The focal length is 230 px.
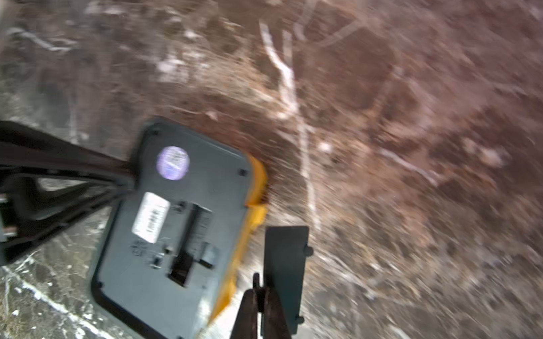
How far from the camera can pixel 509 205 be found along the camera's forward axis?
0.161 meters

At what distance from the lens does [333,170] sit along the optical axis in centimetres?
18.0

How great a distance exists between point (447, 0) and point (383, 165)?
0.120 m

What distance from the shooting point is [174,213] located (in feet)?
0.528

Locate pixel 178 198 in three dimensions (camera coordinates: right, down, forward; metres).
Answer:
(-0.069, 0.020, 0.161)

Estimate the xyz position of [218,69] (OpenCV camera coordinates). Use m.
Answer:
(-0.048, -0.084, 0.200)

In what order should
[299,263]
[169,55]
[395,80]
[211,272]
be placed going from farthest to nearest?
[169,55]
[395,80]
[211,272]
[299,263]

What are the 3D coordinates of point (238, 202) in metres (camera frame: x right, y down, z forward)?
(-0.023, 0.022, 0.153)

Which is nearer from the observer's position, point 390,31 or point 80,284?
point 390,31

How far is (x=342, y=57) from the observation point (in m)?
0.183

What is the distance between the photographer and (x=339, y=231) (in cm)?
17.7

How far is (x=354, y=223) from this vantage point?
0.575ft

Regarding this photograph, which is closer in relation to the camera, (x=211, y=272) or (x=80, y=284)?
(x=211, y=272)

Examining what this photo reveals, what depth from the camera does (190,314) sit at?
15.5 cm

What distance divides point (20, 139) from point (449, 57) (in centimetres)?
29.7

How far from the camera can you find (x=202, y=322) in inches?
5.89

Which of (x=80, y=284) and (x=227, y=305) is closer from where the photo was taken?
(x=227, y=305)

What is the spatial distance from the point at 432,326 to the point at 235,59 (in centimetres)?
24.3

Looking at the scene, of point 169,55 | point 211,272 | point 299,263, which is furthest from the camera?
point 169,55

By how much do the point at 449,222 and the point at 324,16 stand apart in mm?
173

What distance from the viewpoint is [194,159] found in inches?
6.32

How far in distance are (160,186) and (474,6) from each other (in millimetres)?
256

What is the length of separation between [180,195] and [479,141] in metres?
0.213
